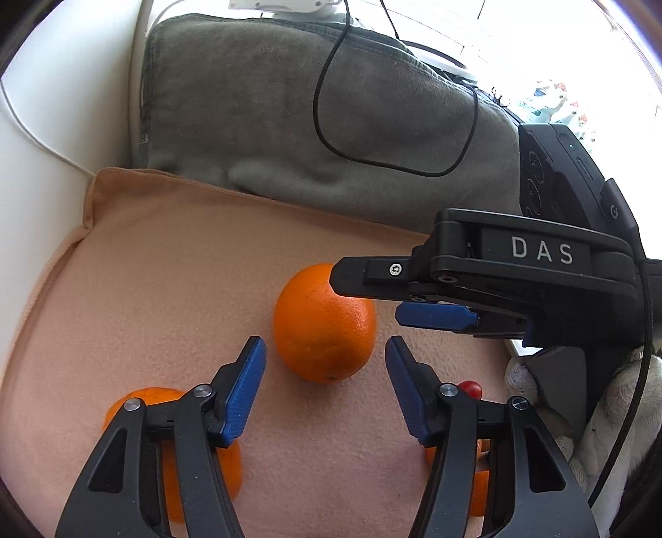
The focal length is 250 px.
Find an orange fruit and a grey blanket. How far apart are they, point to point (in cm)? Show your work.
Orange fruit: at (325, 333), depth ≈ 12.5 cm
Grey blanket: at (228, 88), depth ≈ 17.5 cm
Offset across the image ≈ 21.9 cm
Depth offset = 17.5 − 12.5 = 5.0 cm
Straight-line distance = √(offset across the image² + depth offset²) = √(21.9² + 5.0²) = 22.5 cm
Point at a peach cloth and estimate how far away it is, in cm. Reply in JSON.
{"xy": [173, 270], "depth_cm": 17.6}
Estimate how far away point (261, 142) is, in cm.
22.0
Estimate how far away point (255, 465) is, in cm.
10.9
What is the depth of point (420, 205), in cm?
24.7
